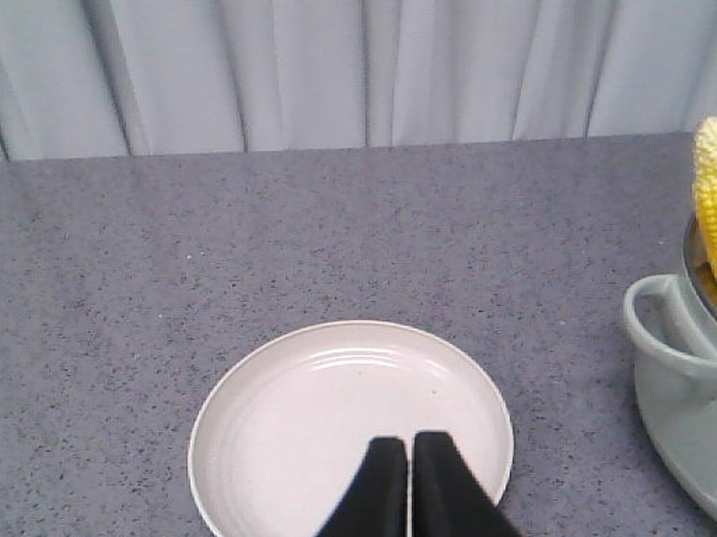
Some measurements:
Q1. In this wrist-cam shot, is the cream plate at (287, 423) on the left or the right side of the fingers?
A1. Easy: left.

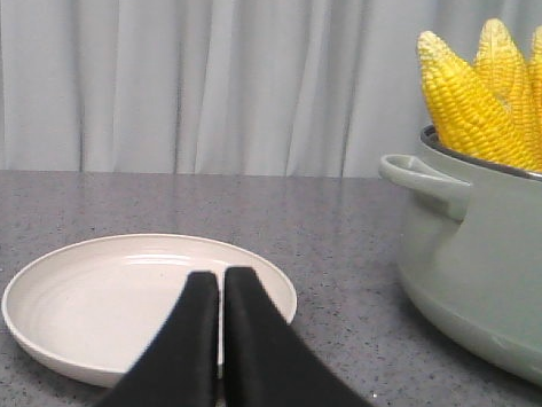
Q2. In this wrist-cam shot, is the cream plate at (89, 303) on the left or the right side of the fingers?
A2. Easy: left.

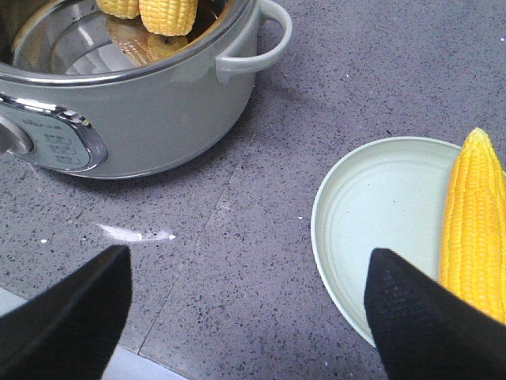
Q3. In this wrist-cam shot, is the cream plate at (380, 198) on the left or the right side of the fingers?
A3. Easy: right.

